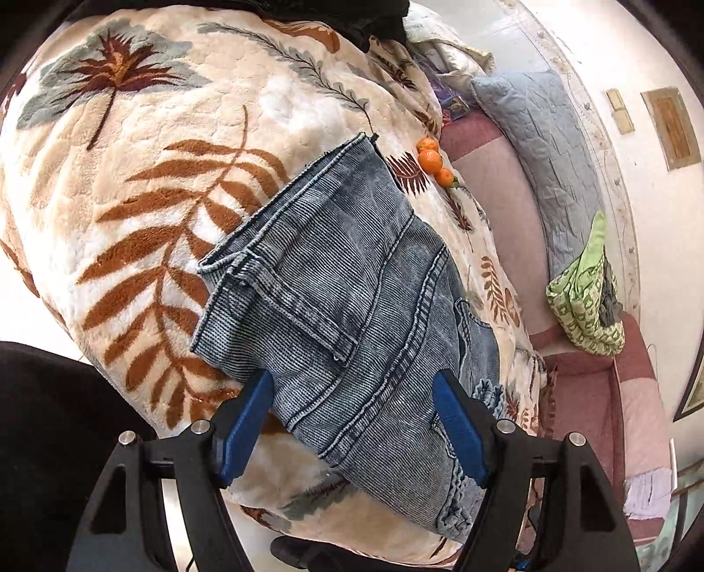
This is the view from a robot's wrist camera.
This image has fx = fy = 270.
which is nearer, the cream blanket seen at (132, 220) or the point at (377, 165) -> the cream blanket seen at (132, 220)
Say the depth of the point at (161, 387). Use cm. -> ~9.2 cm
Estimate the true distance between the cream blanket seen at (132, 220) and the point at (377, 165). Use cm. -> ~15.3 cm
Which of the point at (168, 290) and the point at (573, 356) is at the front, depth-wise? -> the point at (168, 290)
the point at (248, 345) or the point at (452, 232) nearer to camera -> the point at (248, 345)
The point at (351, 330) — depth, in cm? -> ~12.8 cm
